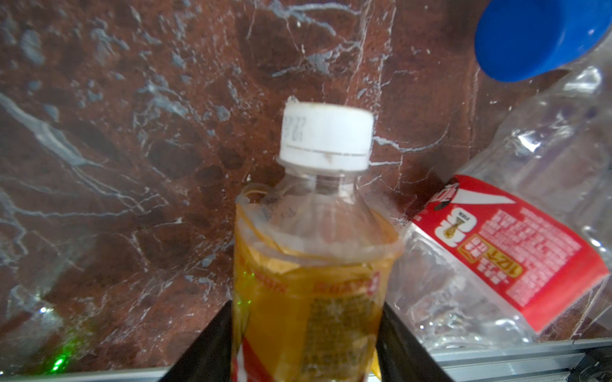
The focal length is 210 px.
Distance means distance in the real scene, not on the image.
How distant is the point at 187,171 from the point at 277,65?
0.185 feet

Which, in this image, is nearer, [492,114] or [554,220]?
[554,220]

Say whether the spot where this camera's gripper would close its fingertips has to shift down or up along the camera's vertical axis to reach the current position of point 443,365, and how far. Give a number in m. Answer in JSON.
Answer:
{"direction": "down", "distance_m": 0.096}

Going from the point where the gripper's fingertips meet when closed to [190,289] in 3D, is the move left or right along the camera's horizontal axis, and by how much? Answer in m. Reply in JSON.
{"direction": "left", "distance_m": 0.059}

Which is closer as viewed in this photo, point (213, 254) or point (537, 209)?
point (537, 209)

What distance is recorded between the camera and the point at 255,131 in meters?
0.094

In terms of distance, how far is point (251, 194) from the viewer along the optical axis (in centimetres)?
10.2

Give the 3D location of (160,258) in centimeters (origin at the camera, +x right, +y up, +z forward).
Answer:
(-6.9, -3.0, 10.3)

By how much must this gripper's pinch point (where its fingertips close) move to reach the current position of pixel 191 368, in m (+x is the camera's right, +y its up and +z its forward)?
(-0.031, 0.004, -0.034)

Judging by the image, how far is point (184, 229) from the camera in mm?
101

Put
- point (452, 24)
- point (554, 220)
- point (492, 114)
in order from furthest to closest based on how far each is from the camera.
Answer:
point (492, 114) → point (452, 24) → point (554, 220)

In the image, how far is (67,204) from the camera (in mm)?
87

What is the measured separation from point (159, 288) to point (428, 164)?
0.154m

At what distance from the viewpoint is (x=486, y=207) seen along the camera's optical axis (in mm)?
86

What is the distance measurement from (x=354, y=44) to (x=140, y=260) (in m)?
0.133

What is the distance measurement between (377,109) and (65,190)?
136 millimetres

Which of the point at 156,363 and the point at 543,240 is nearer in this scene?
the point at 543,240

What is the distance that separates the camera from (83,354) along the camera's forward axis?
110 millimetres

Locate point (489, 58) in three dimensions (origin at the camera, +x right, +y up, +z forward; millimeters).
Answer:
(72, 48, 83)

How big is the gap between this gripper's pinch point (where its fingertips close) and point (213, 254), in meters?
0.052

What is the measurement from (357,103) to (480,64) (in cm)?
5.0

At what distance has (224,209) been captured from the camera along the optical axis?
102mm

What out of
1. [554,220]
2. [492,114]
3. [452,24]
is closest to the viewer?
[554,220]

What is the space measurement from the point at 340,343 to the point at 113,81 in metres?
0.116

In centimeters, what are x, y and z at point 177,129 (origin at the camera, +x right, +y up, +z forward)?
(-5.2, 2.3, 8.7)

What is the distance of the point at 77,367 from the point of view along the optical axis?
0.112 metres

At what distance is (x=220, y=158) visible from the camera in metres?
0.094
